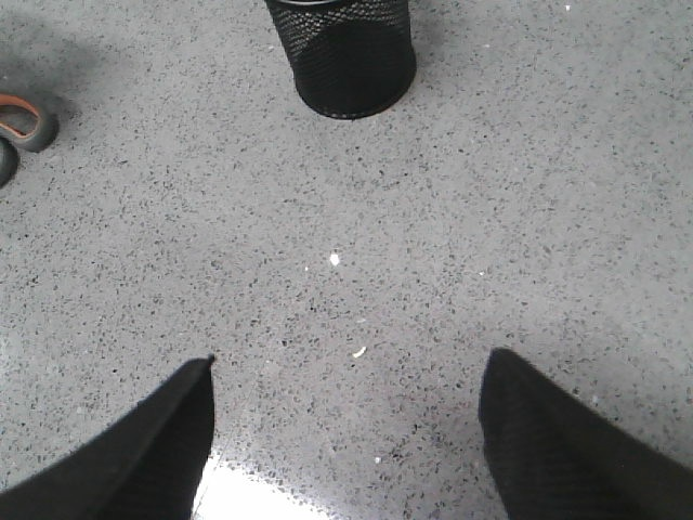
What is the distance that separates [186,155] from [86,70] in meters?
0.121

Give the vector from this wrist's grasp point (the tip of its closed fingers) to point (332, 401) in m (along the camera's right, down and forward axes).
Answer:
(-0.010, 0.047, 0.159)

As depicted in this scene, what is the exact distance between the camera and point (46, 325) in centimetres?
31.9

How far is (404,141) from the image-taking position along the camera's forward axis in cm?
33.1

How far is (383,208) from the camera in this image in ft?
1.034

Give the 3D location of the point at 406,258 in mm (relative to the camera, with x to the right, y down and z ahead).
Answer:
(32, 5, 300)

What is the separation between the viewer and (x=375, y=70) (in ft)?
1.046

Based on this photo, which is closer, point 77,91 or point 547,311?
point 547,311

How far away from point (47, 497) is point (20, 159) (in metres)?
0.374

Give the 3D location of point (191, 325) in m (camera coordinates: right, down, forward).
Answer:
(-0.091, 0.044, 0.305)

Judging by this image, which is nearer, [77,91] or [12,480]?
[12,480]

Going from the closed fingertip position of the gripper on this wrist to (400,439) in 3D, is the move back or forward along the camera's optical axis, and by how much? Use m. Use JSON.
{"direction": "forward", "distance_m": 0.147}

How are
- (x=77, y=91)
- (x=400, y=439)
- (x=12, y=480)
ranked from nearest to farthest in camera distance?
(x=400, y=439), (x=12, y=480), (x=77, y=91)

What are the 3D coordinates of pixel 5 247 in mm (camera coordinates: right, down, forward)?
(-222, -1, 345)

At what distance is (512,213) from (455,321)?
0.233 ft

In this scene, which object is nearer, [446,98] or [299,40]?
[299,40]

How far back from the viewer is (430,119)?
1.098ft

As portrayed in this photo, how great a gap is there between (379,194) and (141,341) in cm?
16.3

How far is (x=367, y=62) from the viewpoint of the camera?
31.0cm

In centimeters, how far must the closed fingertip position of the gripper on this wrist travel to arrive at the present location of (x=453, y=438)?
16.3

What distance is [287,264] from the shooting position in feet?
1.018

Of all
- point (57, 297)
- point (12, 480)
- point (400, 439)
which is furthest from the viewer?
point (57, 297)

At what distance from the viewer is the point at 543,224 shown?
296 millimetres

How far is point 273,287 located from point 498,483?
214mm

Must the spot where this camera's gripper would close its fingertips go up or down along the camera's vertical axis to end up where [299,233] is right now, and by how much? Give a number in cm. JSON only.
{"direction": "up", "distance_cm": 4.1}

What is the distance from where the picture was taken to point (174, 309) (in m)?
0.310

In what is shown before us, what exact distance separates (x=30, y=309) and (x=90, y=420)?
8.4 centimetres
